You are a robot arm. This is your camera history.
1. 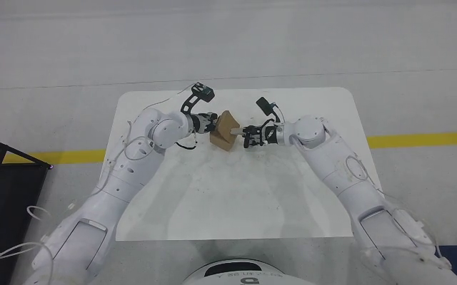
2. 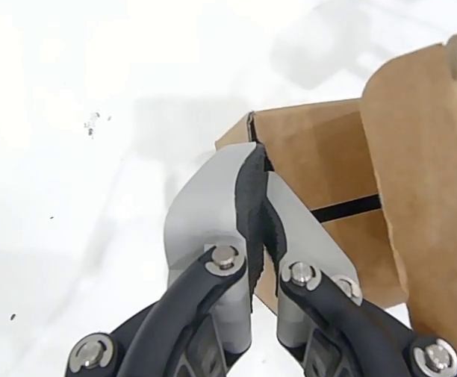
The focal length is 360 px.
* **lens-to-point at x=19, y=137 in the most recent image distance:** 8.1 in.
